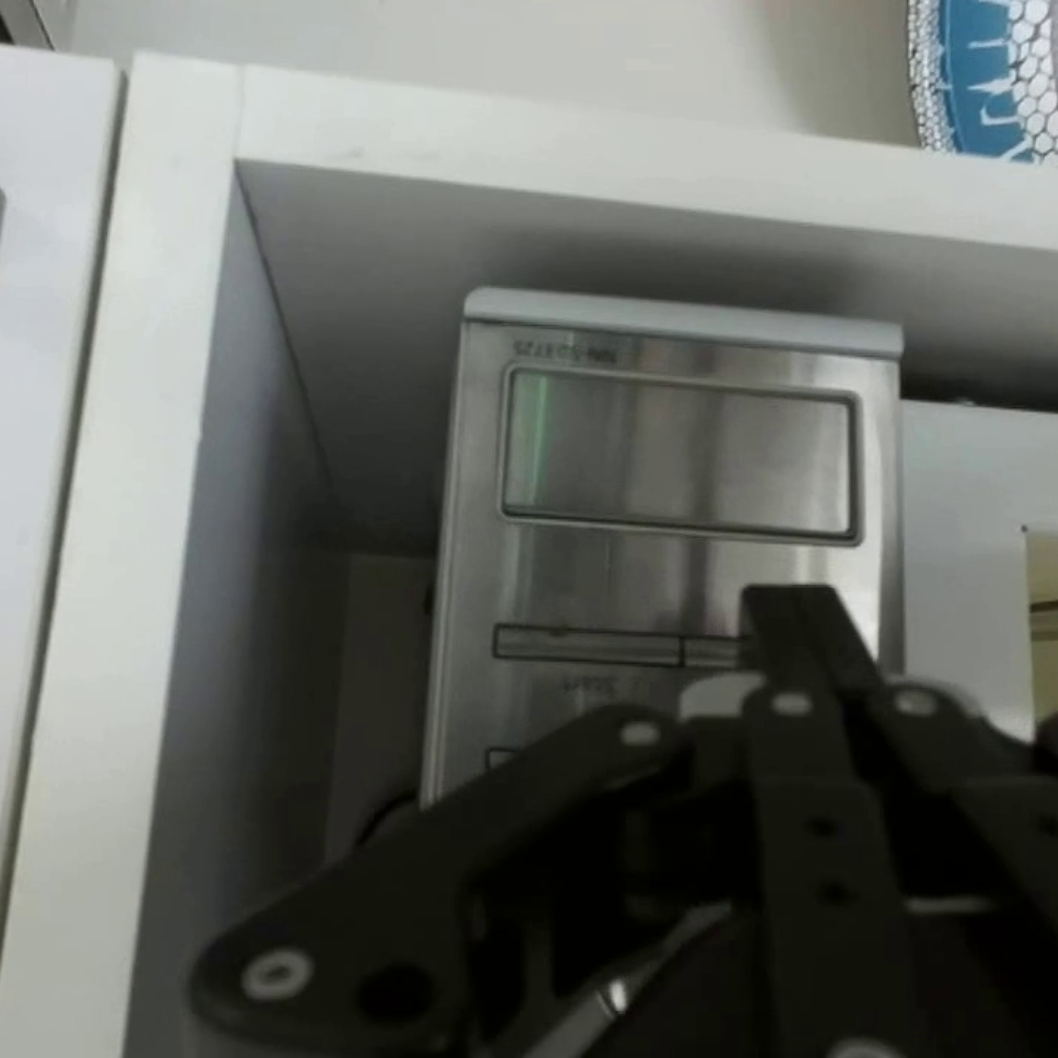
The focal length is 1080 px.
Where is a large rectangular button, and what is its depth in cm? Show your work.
Position in the image: (529, 644)
Opposite edges: (493, 641), (681, 650)
Apparent size = sqrt((681 - 493)^2 + (650 - 641)^2) = 188 px
Actual size: about 3.4 cm
Depth = focal length * actual size / apparent size = 1080 * 3.4 / 188 = 19.5 cm
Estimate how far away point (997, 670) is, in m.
0.236
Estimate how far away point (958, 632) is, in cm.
23.6
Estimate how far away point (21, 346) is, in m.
0.179
